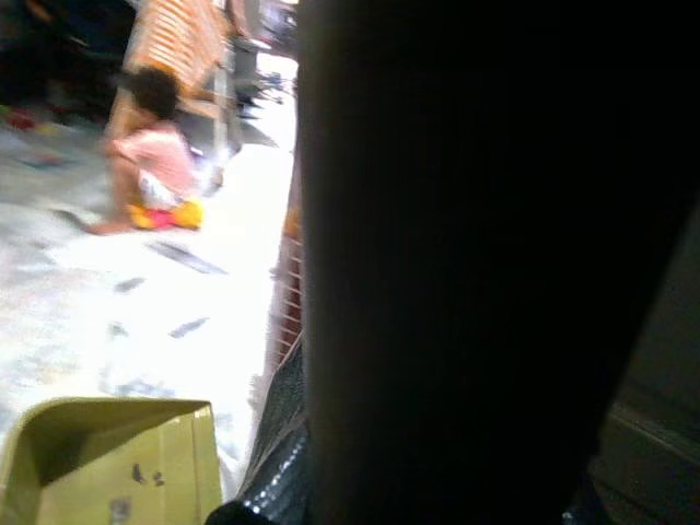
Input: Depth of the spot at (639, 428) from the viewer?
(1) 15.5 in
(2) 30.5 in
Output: (1)
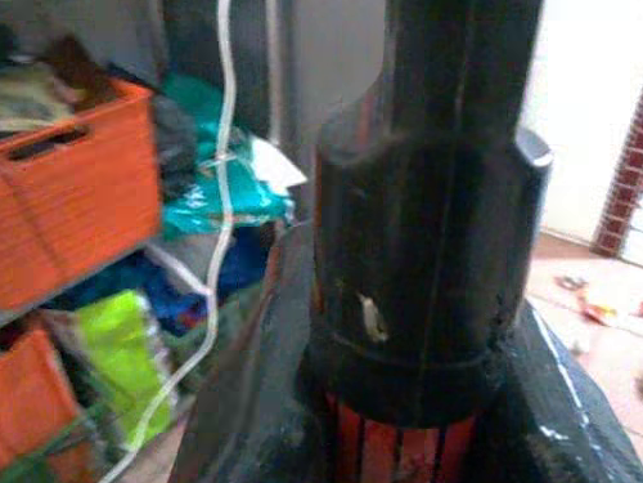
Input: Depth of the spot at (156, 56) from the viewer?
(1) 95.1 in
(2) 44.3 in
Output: (2)
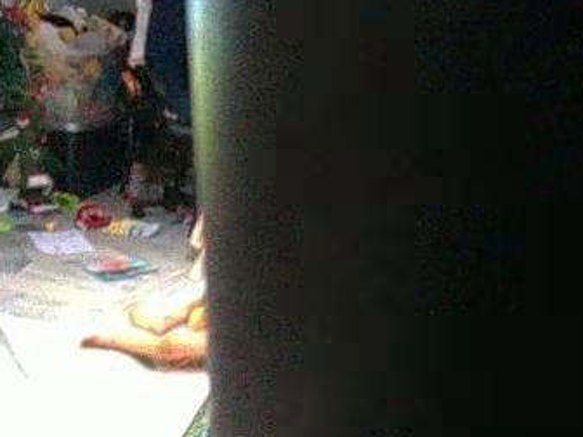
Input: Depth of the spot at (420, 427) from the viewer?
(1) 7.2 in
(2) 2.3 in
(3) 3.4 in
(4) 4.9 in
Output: (2)
